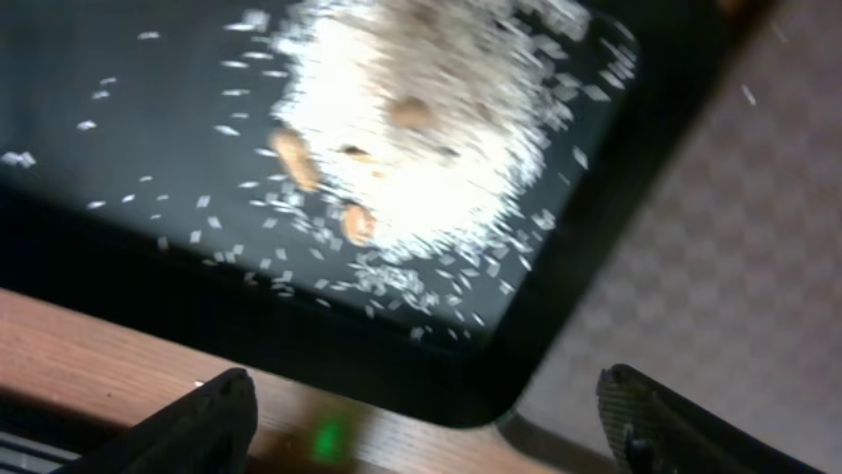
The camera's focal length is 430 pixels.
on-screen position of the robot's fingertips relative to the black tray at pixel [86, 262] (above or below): Below.
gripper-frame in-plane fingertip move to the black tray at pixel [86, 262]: 15.2 cm to the left and 2.2 cm down.
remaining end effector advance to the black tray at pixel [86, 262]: 9.5 cm.
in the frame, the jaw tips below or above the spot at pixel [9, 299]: Below.
